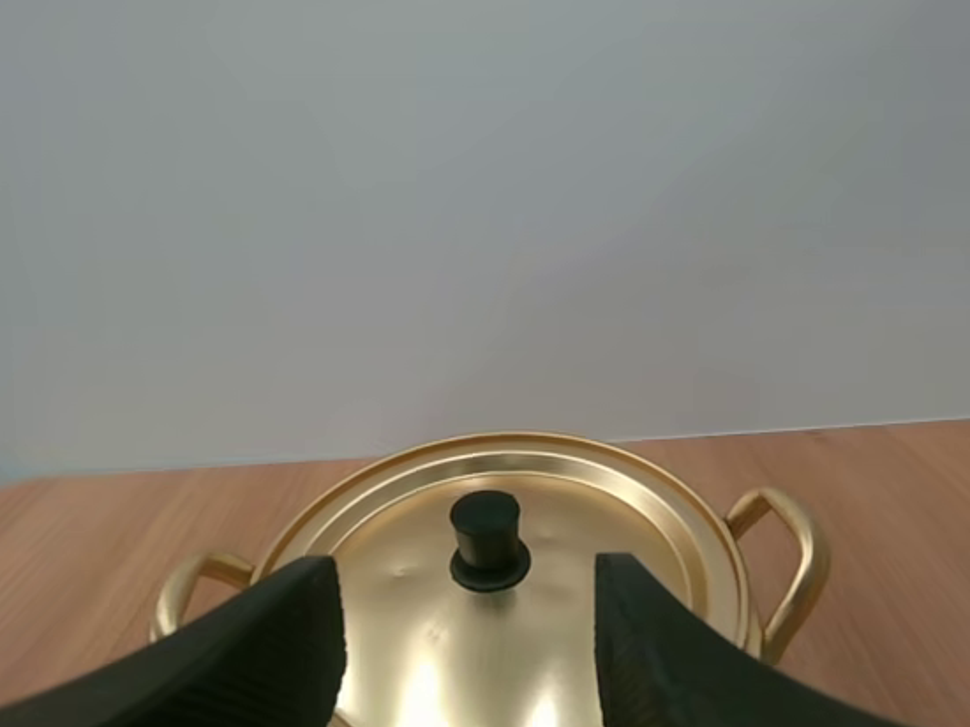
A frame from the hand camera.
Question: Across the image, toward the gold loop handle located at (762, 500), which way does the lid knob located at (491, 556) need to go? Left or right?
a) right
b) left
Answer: a

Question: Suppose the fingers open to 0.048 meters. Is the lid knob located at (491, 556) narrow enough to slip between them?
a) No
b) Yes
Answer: b

